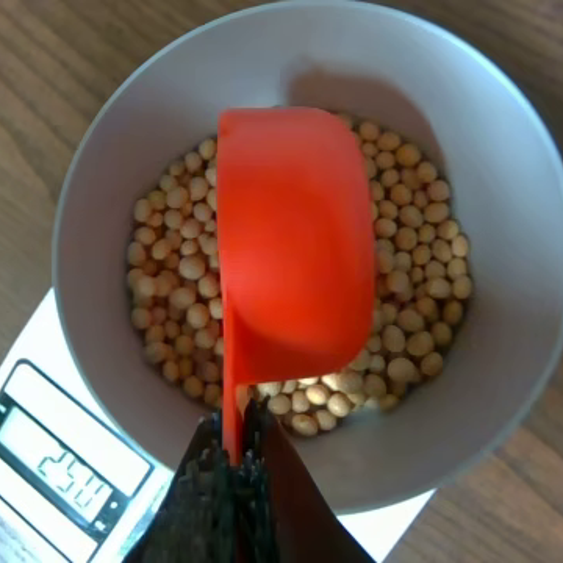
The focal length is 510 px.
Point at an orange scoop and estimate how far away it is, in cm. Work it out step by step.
Location: (297, 257)
Opposite edges: (222, 287), (372, 283)
Size in the image = √((372 − 222)² + (287 − 283)²) = 150 px
True size ≈ 3.0 cm
Distance from the camera = focal length × true size ÷ size in the image = 510 × 3.0 ÷ 150 = 10.2 cm
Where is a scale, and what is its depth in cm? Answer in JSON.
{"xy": [68, 479], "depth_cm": 19.3}
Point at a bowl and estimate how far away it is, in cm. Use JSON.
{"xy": [352, 57], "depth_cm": 12.9}
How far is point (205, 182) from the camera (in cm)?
15.6
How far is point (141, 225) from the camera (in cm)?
15.6
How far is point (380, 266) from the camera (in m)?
0.147
